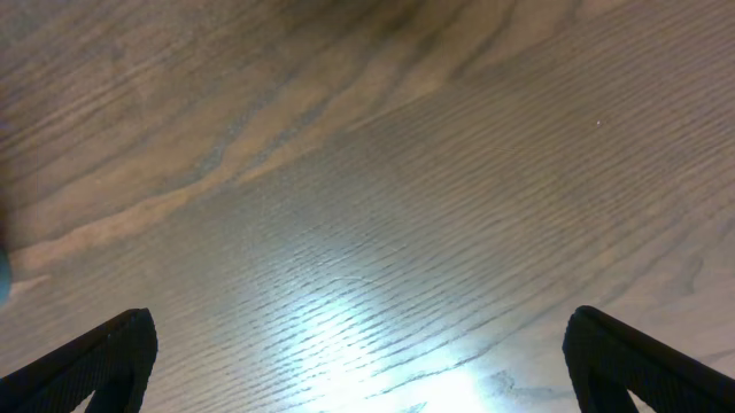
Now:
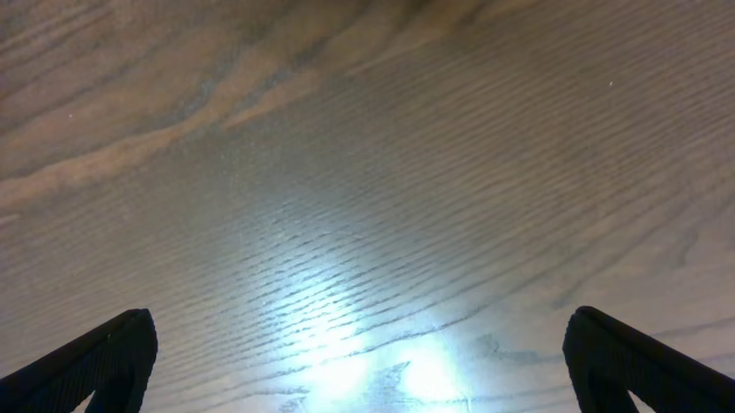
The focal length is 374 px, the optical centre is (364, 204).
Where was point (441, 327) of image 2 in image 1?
[455, 366]
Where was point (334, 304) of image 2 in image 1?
[349, 347]
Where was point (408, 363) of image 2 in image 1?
[425, 403]
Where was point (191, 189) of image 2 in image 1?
[208, 243]
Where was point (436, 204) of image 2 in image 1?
[441, 245]
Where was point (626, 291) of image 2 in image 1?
[637, 321]
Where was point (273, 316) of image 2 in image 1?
[290, 361]
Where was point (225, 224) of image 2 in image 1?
[241, 274]
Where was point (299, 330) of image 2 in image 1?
[315, 375]
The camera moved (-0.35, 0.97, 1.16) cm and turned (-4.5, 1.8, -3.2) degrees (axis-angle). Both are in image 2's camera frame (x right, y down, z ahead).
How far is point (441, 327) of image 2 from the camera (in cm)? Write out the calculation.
Match in image 1: (455, 366)
Lens distortion: small
Without the rotation = (455, 366) rotated by (4.5, -1.8, 3.2) degrees = (432, 336)
Parallax in x = 432 - 441 = -9 px, too small to triangulate
Depth ~ 24.1 cm
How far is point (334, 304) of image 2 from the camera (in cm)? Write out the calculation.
Match in image 1: (349, 347)
Lens distortion: small
Without the rotation = (349, 347) rotated by (4.5, -1.8, 3.2) degrees = (331, 313)
Parallax in y = 313 - 304 = 9 px, too small to triangulate
Depth ~ 23.8 cm
